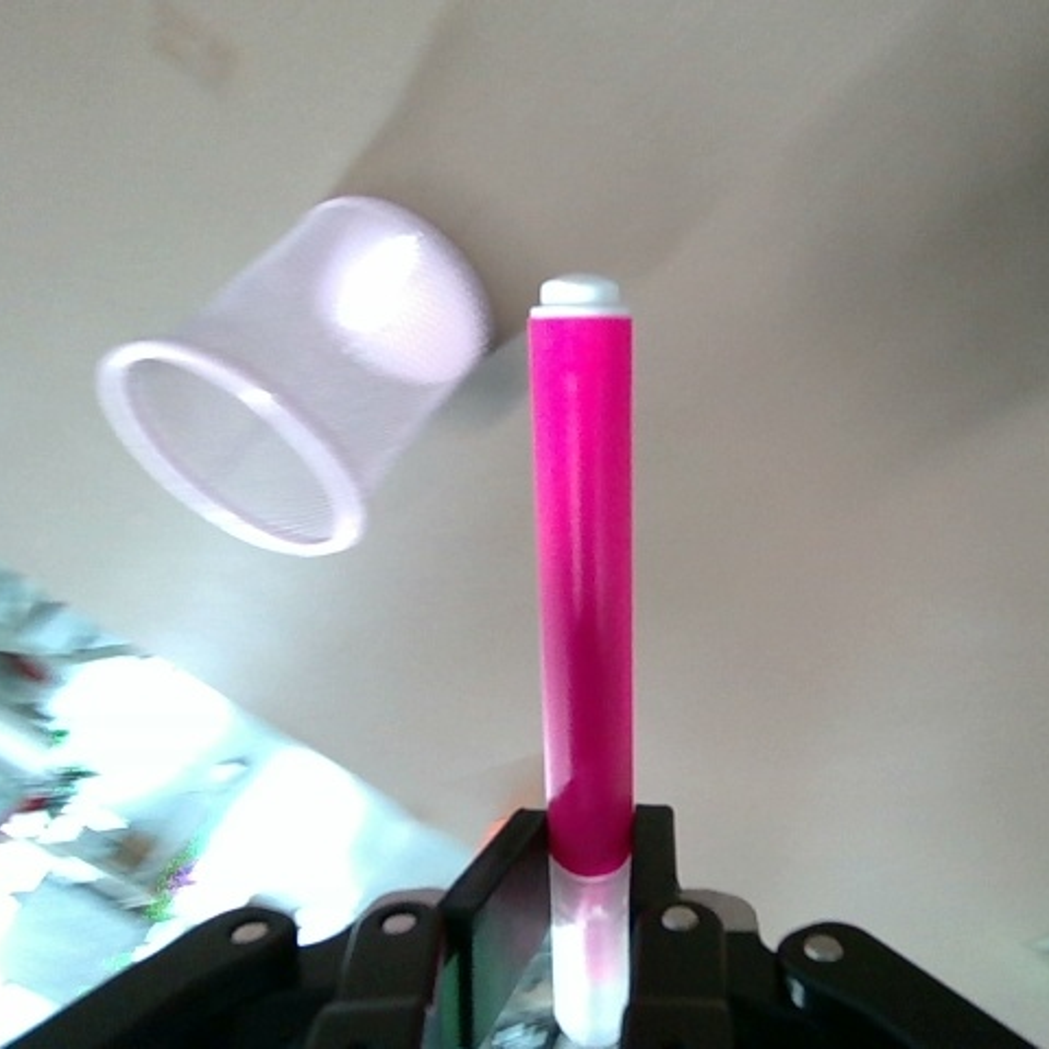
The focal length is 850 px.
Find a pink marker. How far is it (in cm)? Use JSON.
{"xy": [578, 328], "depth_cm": 11.5}
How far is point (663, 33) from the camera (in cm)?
21.5
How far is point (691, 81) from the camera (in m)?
0.222
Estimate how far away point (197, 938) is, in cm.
11.1
